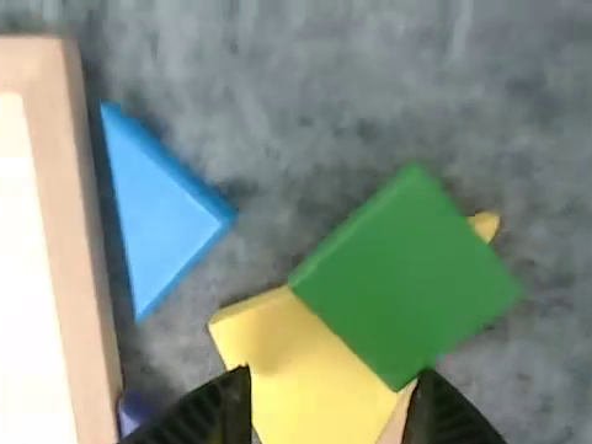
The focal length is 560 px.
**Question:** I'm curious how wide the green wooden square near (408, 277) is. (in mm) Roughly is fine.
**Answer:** 34 millimetres

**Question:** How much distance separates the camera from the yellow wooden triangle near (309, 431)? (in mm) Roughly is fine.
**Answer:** 136 millimetres

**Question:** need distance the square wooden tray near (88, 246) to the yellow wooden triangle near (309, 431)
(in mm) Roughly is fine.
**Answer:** 67 millimetres

